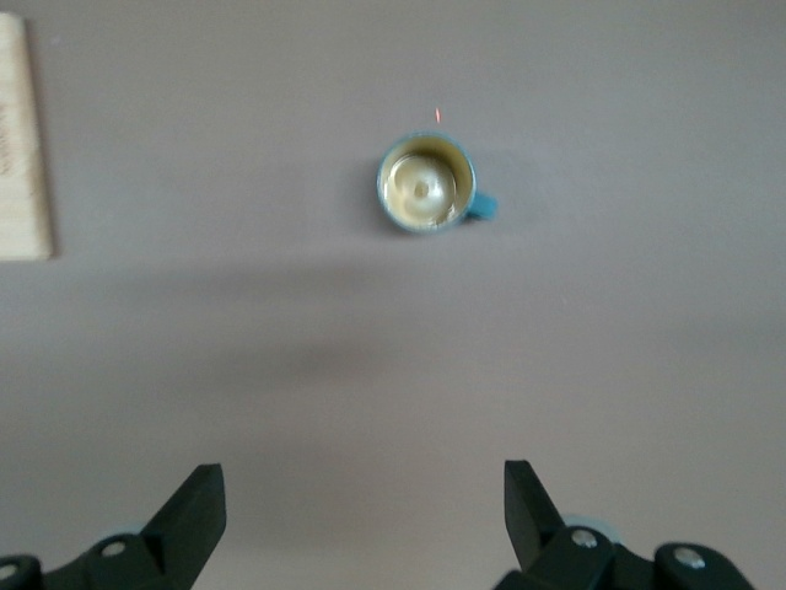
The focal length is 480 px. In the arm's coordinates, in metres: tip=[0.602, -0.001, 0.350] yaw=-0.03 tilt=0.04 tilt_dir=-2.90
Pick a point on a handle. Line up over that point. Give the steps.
Handle: at (484, 205)
Where the gripper would land: (396, 311)
Gap right in the picture: about 0.090 m
Gap up in the picture: about 0.108 m
Picture right, in the arm's axes = (cos(yaw), sin(yaw)) = (cos(-0.03), sin(-0.03)) = (1.000, -0.030)
Picture up, in the arm's axes = (-sin(yaw), cos(yaw)) = (0.030, 1.000)
Move = gap right * picture right + gap up * picture up = 0.090 * (1.000, -0.030) + 0.108 * (0.030, 1.000) = (0.093, 0.105) m
New position = tip + move = (0.602, -0.001) + (0.093, 0.105) = (0.695, 0.104) m
Length of the move = sqrt(0.093^2 + 0.105^2) = 0.140 m
Lined up to begin with (within 0.02 m)? 0.140 >= 0.02, so no
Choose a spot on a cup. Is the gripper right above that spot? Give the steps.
Cup: at (426, 191)
Where the gripper would land: (396, 311)
Gap right in the picture: about 0.033 m
Gap up in the picture: about 0.125 m
Picture right, in the arm's axes = (cos(yaw), sin(yaw)) = (cos(-0.03), sin(-0.03)) = (1.000, -0.030)
Picture up, in the arm's axes = (-sin(yaw), cos(yaw)) = (0.030, 1.000)
Move = gap right * picture right + gap up * picture up = 0.033 * (1.000, -0.030) + 0.125 * (0.030, 1.000) = (0.037, 0.124) m
New position = tip + move = (0.602, -0.001) + (0.037, 0.124) = (0.639, 0.123) m
Length of the move = sqrt(0.037^2 + 0.124^2) = 0.129 m
Lined up (within 0.02 m)? 0.129 >= 0.02, so no
